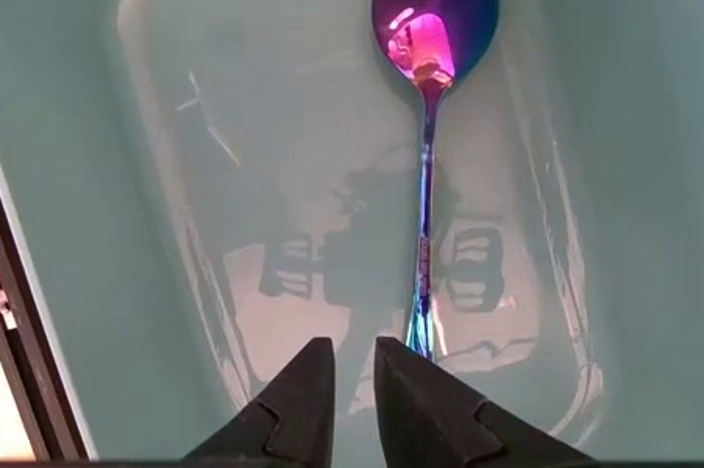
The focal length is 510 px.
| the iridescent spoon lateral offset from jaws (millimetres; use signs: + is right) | 33 |
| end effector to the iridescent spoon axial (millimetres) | 95 |
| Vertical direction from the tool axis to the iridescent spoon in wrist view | up |
